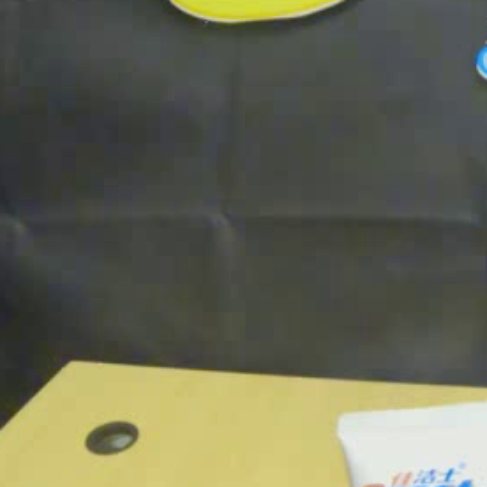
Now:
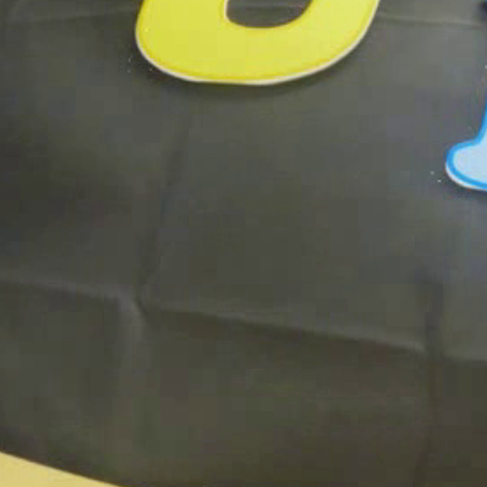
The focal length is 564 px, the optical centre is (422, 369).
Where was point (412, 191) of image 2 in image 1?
[450, 91]
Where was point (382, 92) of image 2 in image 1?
[407, 10]
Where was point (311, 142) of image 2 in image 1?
[352, 60]
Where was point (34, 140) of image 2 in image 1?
[93, 96]
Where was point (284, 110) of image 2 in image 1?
[323, 35]
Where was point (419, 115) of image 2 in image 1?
[445, 26]
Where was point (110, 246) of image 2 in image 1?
[191, 173]
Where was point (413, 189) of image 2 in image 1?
[452, 89]
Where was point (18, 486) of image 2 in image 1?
[153, 390]
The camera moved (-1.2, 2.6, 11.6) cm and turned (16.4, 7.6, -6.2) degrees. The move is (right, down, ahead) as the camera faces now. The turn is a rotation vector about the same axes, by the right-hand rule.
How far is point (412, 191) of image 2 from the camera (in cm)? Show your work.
Same point in image 1: (450, 91)
Lens distortion: too large to triangulate
Depth by eye ~ 60.3 cm
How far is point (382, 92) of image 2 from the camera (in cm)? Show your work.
Same point in image 1: (407, 10)
Lens distortion: too large to triangulate
Depth by eye ~ 58.4 cm
